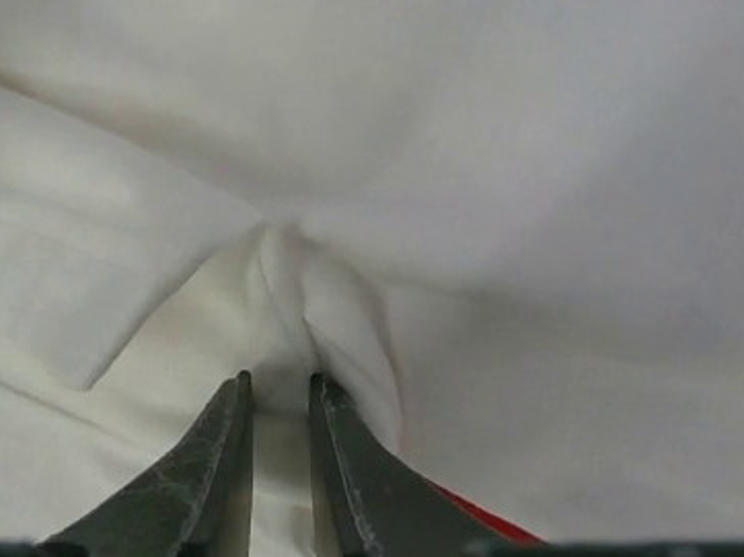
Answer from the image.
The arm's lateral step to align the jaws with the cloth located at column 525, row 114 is 0.041 meters right.
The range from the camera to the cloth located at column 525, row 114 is 0.132 meters.
